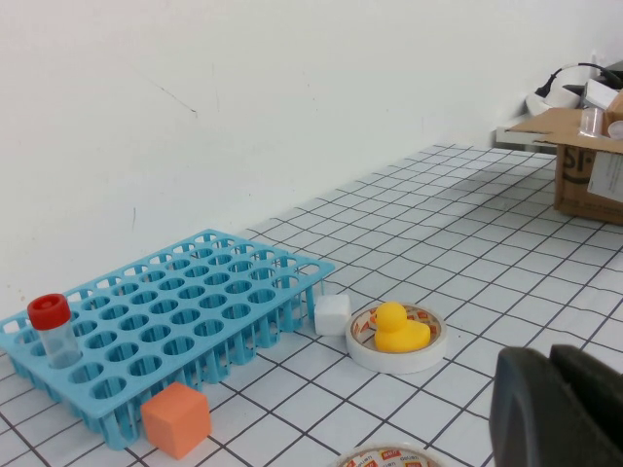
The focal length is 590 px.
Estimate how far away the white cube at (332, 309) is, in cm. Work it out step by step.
Physical span ≈ 3.9 cm
Edge pixels: (332, 295), (332, 335)
Apparent span = 335 - 295 = 40 px
Distance = focal length × physical span / apparent span = 590 × 3.9 / 40 = 57.5 cm
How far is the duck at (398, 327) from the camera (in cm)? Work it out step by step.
Physical span ≈ 4.6 cm
Edge pixels: (377, 327), (428, 327)
Apparent span = 428 - 377 = 51 px
Distance = focal length × physical span / apparent span = 590 × 4.6 / 51 = 53.2 cm
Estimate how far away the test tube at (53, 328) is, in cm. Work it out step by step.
Physical span ≈ 5.9 cm
Edge pixels: (43, 296), (67, 366)
Apparent span = √((67 - 43)² + (366 - 296)²) = 74 px
Distance = focal length × physical span / apparent span = 590 × 5.9 / 74 = 47.0 cm
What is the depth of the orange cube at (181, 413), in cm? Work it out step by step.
Physical span ≈ 5.4 cm
Edge pixels: (150, 442), (203, 395)
Apparent span = √((203 - 150)² + (442 - 395)²) = 71 px
Distance = focal length × physical span / apparent span = 590 × 5.4 / 71 = 44.9 cm
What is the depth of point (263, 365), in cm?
54.1
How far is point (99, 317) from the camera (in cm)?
55.2
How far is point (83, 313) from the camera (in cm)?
56.2
